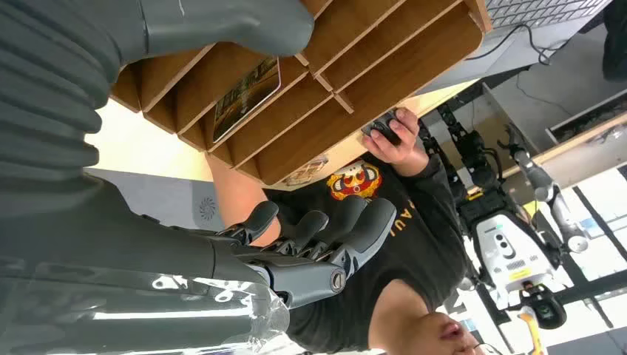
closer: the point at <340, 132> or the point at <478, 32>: the point at <478, 32>
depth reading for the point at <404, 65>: 202 millimetres
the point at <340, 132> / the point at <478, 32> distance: 101 millimetres
